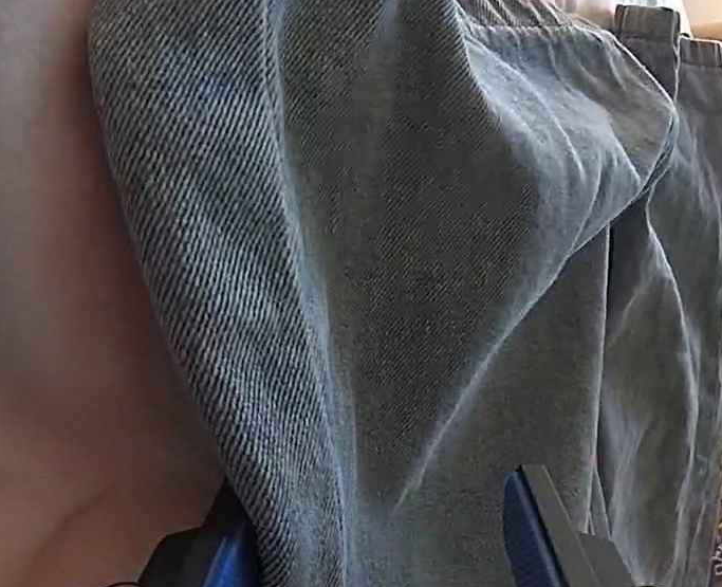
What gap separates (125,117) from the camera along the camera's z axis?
0.077m

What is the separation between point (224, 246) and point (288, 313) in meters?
0.014

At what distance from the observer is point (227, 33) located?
0.081m

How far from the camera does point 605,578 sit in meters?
0.080

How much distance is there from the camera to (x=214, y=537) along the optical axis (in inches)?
3.32

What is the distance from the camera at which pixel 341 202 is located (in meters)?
0.114

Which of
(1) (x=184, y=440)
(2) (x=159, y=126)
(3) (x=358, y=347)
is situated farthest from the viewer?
(3) (x=358, y=347)

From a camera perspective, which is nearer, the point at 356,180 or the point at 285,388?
the point at 285,388

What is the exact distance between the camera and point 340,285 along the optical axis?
11.9 centimetres

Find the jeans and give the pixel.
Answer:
[440, 249]

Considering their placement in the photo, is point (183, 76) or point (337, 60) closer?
point (183, 76)

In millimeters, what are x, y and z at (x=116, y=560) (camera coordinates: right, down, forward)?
(-40, 43, 94)

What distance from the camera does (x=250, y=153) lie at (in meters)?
0.086

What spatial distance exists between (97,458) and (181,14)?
0.218 feet

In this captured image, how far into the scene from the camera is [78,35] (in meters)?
0.078

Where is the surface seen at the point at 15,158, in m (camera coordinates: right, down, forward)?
(-0.045, -0.018, 0.075)

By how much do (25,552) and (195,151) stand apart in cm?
6.5

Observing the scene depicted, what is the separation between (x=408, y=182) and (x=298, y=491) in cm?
6.1
